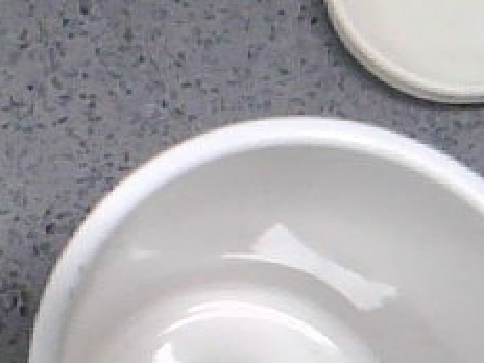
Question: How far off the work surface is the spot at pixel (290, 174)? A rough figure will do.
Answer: Its height is 8 cm.

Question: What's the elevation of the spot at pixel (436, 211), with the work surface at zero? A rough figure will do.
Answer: It's 8 cm up.

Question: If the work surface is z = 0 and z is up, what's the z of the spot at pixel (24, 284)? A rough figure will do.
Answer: Its height is 0 cm.

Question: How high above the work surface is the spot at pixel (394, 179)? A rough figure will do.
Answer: Its height is 8 cm.

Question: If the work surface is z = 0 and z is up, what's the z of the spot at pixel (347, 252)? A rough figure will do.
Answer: Its height is 5 cm.

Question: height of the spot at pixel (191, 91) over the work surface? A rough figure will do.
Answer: Its height is 0 cm.

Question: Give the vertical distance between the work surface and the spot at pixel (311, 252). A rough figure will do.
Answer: It's 5 cm up.

